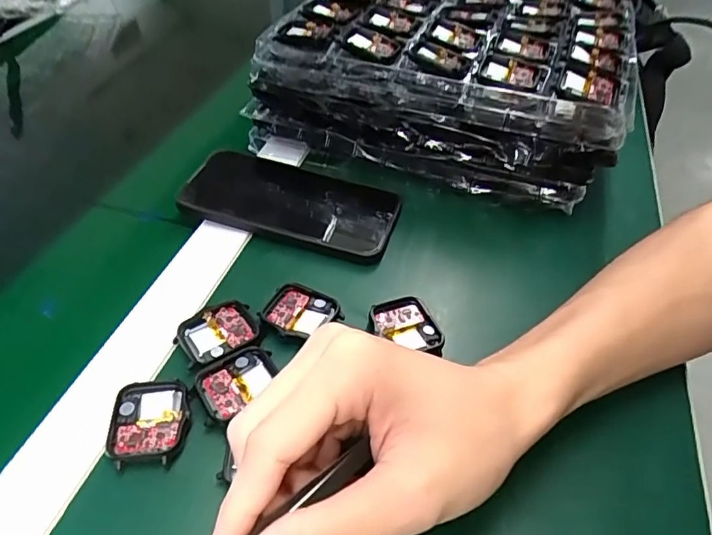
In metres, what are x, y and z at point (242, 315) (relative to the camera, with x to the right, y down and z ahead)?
(-0.071, 0.030, 0.327)

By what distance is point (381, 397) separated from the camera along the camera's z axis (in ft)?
0.650

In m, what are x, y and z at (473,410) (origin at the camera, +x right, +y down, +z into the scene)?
(0.049, 0.059, 0.215)

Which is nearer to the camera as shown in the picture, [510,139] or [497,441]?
[497,441]

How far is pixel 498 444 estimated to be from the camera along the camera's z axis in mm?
211

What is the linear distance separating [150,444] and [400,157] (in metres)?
0.277

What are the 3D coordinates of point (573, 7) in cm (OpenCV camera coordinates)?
(19.6, -23.4, 47.1)

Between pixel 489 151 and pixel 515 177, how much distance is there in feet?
0.094

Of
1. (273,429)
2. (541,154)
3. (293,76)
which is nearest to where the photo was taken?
(273,429)

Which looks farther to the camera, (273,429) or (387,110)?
(387,110)

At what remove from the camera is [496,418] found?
0.712 ft

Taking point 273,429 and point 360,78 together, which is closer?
point 273,429

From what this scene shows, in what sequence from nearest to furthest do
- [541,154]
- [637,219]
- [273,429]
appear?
[273,429] → [541,154] → [637,219]

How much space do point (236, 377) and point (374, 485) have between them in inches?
5.22

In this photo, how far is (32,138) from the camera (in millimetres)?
599

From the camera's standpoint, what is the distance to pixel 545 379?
0.242 meters

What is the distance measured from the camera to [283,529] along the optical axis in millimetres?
184

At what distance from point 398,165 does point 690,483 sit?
11.31 inches

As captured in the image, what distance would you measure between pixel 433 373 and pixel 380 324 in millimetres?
106

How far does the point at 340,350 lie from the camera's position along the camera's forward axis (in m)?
0.205

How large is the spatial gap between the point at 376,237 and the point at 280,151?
119 mm

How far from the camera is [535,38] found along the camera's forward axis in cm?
42.2

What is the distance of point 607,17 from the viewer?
0.458 metres
